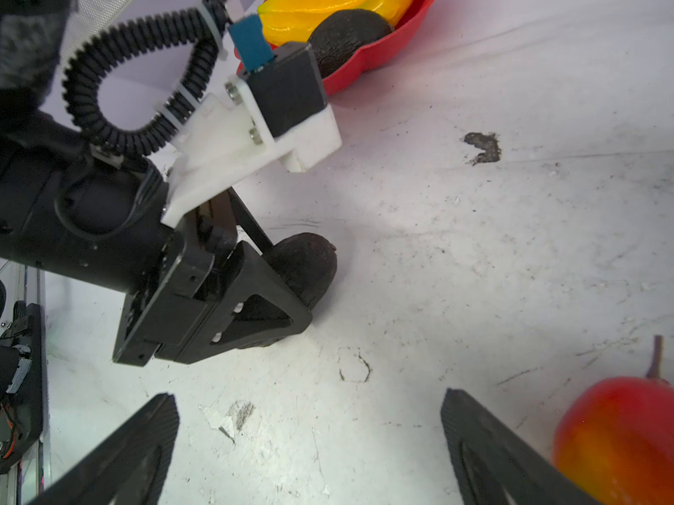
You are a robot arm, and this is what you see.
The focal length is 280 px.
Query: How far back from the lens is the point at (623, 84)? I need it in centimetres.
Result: 19.7
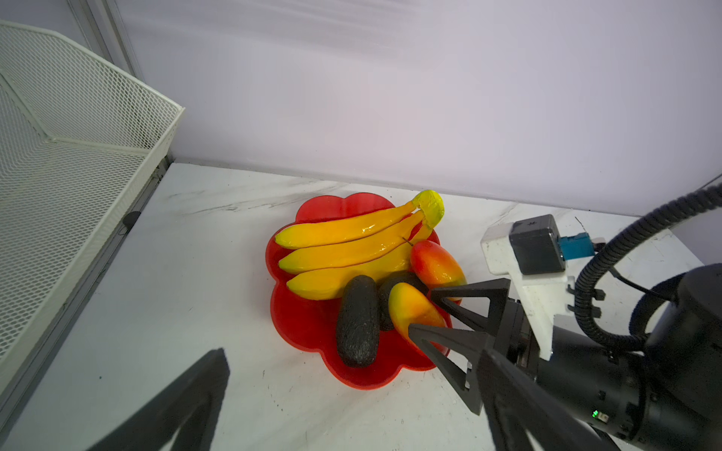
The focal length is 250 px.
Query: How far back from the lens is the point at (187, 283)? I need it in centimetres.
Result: 32.3
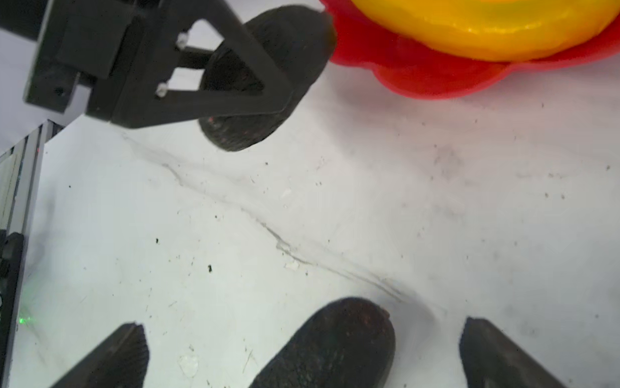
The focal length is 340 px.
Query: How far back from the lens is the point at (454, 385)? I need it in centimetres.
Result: 18.2
